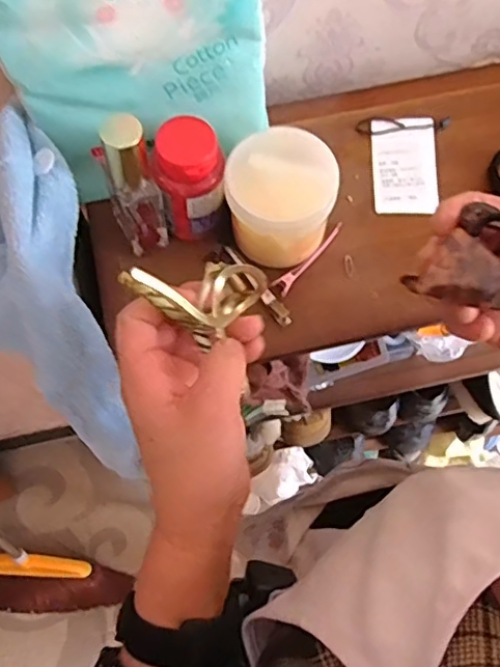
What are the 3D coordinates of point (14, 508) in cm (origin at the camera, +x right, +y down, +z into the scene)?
(-53.9, 40.4, 131.3)

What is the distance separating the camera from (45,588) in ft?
4.17

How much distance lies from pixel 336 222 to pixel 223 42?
16.0 centimetres

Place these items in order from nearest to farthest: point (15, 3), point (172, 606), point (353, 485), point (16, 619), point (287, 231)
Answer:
point (172, 606) < point (15, 3) < point (287, 231) < point (353, 485) < point (16, 619)

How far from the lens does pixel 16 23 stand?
359 millimetres

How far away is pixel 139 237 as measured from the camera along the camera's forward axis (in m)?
0.47

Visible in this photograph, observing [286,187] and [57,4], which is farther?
[286,187]

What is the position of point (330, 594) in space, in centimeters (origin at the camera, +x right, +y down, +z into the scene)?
(3.8, 12.4, 26.3)

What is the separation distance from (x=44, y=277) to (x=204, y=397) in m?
0.15

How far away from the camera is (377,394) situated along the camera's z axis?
62.0cm

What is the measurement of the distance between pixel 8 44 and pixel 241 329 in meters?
0.22

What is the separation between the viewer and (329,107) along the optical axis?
1.728 ft

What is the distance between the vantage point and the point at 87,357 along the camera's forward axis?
1.310 feet

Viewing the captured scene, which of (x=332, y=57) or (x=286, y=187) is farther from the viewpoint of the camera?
(x=332, y=57)

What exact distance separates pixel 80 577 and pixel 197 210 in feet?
3.40

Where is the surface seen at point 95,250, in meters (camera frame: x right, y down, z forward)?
(-0.122, -0.064, 0.477)

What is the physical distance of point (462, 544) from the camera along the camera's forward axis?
21.3 centimetres

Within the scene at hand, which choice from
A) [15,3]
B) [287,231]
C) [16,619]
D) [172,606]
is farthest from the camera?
[16,619]

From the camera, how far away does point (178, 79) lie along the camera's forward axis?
0.42 metres

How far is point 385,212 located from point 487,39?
0.684 feet

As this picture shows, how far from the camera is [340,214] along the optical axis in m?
0.50

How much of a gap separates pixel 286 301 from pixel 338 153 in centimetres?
15.0

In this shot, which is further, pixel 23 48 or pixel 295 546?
pixel 295 546
